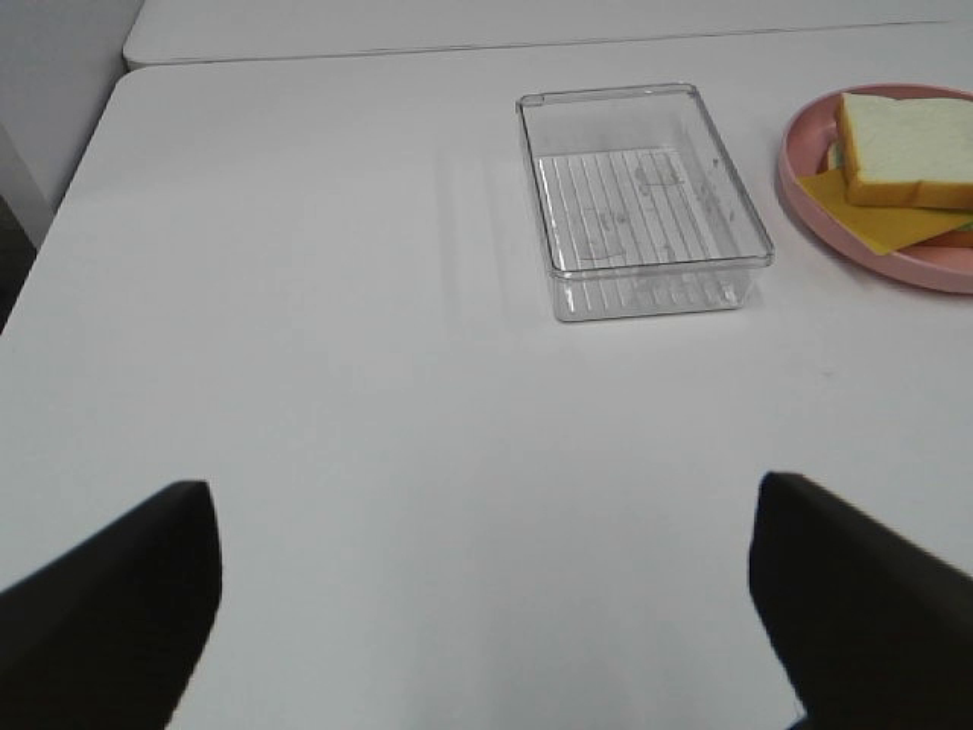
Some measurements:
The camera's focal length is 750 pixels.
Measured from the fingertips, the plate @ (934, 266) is 44.7 centimetres away.
